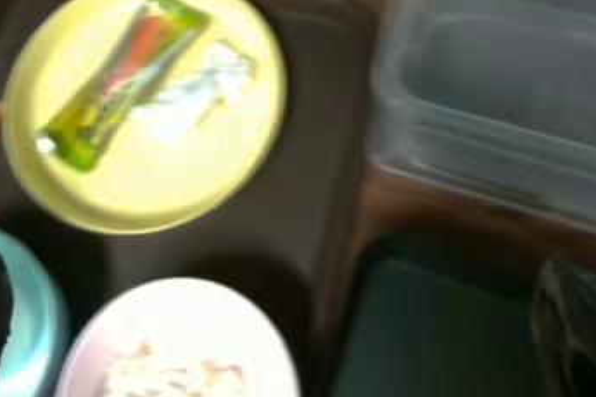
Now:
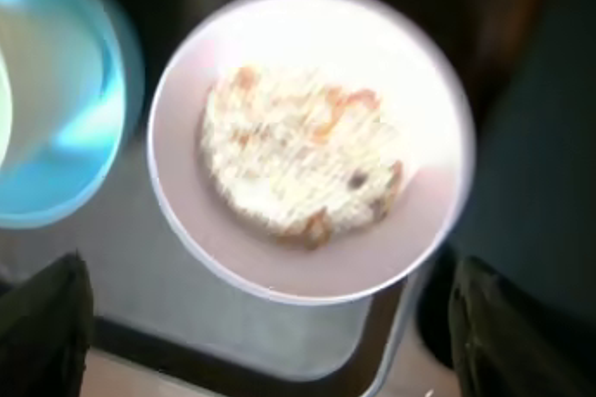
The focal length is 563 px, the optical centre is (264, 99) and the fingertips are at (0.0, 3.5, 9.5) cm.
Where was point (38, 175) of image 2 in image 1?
out of view
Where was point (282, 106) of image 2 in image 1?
[168, 375]
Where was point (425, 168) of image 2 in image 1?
out of view
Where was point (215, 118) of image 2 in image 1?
[115, 384]
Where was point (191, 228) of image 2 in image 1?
out of view
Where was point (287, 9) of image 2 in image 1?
[176, 294]
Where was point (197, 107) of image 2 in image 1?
[103, 370]
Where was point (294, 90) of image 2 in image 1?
[179, 364]
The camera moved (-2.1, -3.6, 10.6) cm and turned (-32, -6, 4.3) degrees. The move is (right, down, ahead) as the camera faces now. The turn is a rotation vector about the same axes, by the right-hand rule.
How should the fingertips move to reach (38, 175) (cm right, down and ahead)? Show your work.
Match in image 1: out of view, so can't triangulate
Depth ≈ 24.5 cm
Right of the camera = (x − centre x) × depth ÷ focal length = (38 − 264) × 24.5 ÷ 563 = -9.8 cm
Down from the camera = (y − centre y) × depth ÷ focal length = (175 − 99) × 24.5 ÷ 563 = 3.3 cm
From the fingertips = (right, down, depth) − fingertips = (-9.8, 3.3, 24.5) − (0.0, 3.5, 9.5) = (-9.8, -0.2, 15.0) cm
Between the fingers? no
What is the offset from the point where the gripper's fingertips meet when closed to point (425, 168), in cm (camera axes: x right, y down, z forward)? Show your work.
Match in image 1: out of view, so can't triangulate
Depth ≈ 23.2 cm
Right of the camera = (x − centre x) × depth ÷ focal length = (425 − 264) × 23.2 ÷ 563 = 6.6 cm
Down from the camera = (y − centre y) × depth ÷ focal length = (168 − 99) × 23.2 ÷ 563 = 2.8 cm
From the fingertips = (right, down, depth) − fingertips = (6.6, 2.8, 23.2) − (0.0, 3.5, 9.5) = (6.6, -0.7, 13.7) cm
Between the fingers? no
